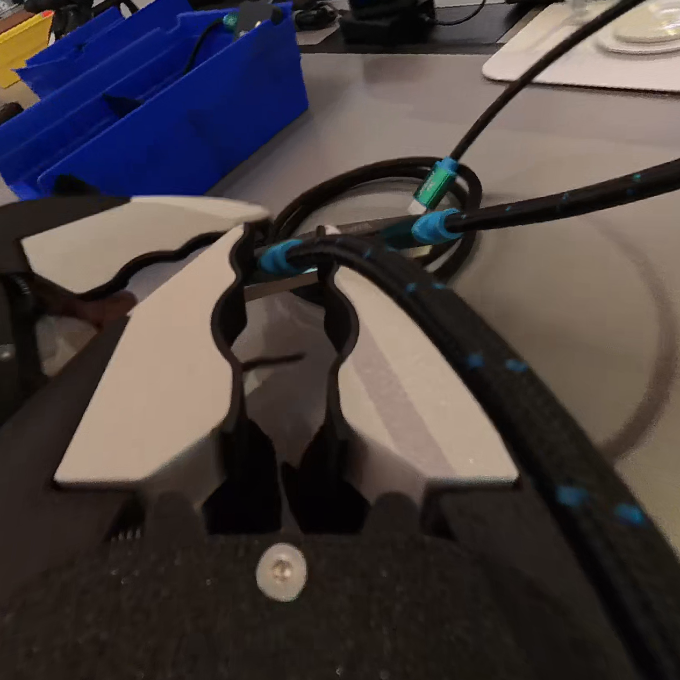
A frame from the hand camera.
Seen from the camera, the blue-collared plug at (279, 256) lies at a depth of 12.7cm.
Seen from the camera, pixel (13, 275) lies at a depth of 14.0cm.
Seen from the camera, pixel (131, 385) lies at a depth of 7.6cm.
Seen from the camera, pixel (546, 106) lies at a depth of 33.4cm.
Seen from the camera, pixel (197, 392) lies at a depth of 7.6cm.
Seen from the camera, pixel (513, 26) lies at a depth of 42.6cm.
